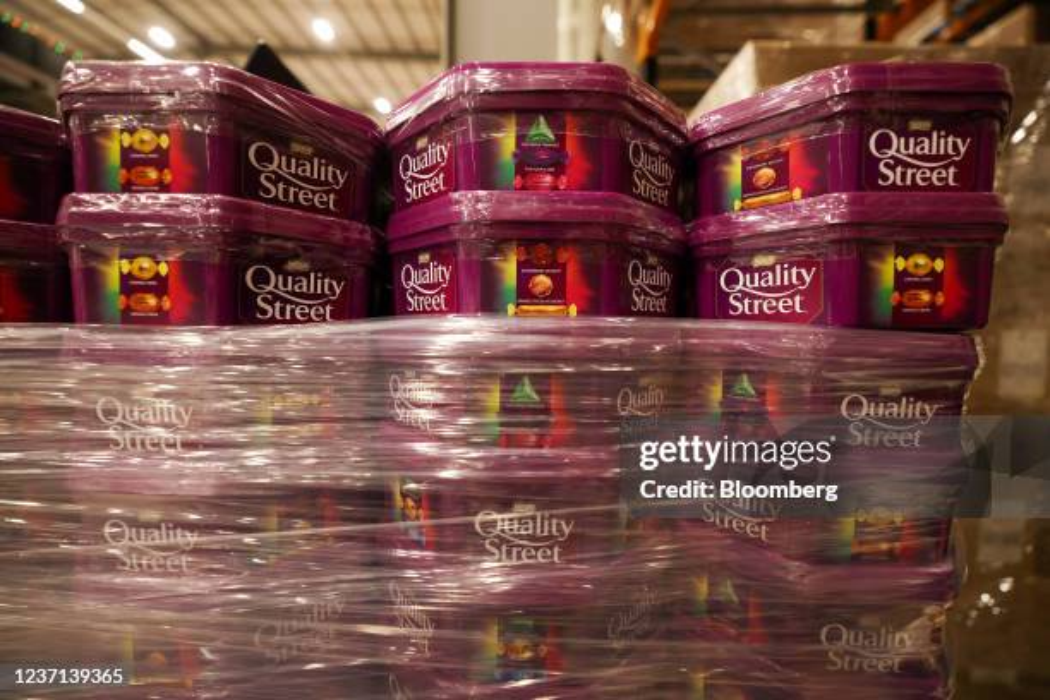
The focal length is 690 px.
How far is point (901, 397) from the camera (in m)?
0.461
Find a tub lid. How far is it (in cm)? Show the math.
Location: (210, 81)
Opposite edges: (66, 67), (374, 122)
Apparent size = √((374 − 66)² + (122 − 67)²) = 313 px
Real size ≈ 21.4 cm
Distance from the camera = focal length × real size ÷ apparent size = 690 × 21.4 ÷ 313 = 47.2 cm
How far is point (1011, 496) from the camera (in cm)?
46.5
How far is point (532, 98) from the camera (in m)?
0.480
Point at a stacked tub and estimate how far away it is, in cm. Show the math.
Location: (215, 199)
Opposite edges: (74, 158), (376, 244)
Apparent size = √((376 − 74)² + (244 − 158)²) = 314 px
Real size ≈ 21.6 cm
Distance from the camera = focal length × real size ÷ apparent size = 690 × 21.6 ÷ 314 = 47.5 cm
